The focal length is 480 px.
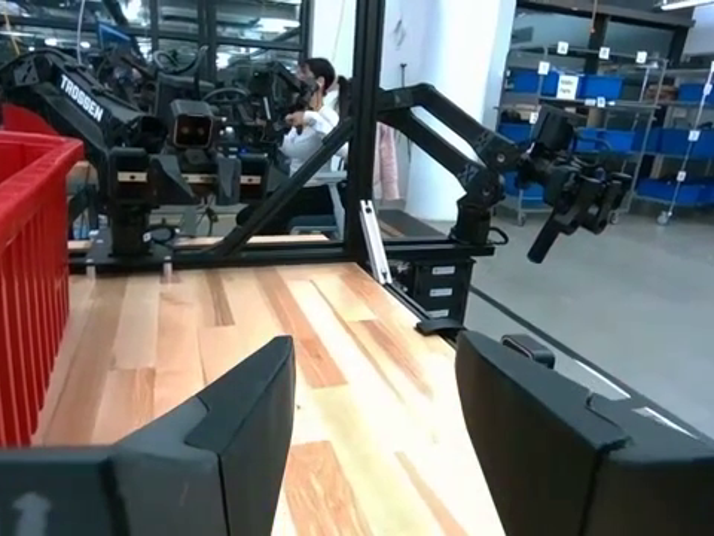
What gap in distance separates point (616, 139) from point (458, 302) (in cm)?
509.0

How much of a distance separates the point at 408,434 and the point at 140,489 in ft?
1.299

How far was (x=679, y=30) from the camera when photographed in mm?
5077

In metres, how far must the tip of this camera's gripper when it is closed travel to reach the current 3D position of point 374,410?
0.346

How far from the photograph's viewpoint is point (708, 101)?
4.974 meters

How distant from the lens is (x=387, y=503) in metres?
0.333

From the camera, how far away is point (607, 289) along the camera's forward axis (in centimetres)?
358.1

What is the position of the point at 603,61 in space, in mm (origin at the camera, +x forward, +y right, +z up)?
(4970, 2490, 2089)

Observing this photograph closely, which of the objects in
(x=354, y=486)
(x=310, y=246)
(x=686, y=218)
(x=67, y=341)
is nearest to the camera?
(x=354, y=486)

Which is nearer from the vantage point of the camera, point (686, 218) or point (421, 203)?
point (421, 203)

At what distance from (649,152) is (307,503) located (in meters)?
6.039

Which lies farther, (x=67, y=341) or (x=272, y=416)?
(x=67, y=341)

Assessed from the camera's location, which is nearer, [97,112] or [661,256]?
[97,112]

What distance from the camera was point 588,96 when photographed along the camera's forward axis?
4924 mm

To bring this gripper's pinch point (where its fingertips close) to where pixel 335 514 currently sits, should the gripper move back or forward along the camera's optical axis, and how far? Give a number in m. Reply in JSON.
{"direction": "forward", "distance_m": 0.211}

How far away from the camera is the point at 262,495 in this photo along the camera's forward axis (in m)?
0.075

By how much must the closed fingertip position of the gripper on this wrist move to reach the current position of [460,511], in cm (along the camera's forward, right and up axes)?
(22.4, 6.6, -14.8)

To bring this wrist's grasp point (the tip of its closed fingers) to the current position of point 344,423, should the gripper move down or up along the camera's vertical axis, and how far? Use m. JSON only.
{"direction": "down", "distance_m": 0.114}

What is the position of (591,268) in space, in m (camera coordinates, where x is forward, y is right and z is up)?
(4.042, 1.928, -0.007)

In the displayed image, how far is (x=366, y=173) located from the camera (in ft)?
2.655

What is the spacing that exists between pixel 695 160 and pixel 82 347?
624.3 cm

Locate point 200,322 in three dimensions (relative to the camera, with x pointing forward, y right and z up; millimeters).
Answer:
(582, -193, -67)

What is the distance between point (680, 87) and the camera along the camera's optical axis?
505.7cm

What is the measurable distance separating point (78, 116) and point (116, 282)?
0.254m

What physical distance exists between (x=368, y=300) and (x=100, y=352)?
1.151ft

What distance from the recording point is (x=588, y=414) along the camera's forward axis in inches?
2.71

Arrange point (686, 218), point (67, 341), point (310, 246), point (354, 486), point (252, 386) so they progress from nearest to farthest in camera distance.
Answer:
point (252, 386) < point (354, 486) < point (67, 341) < point (310, 246) < point (686, 218)
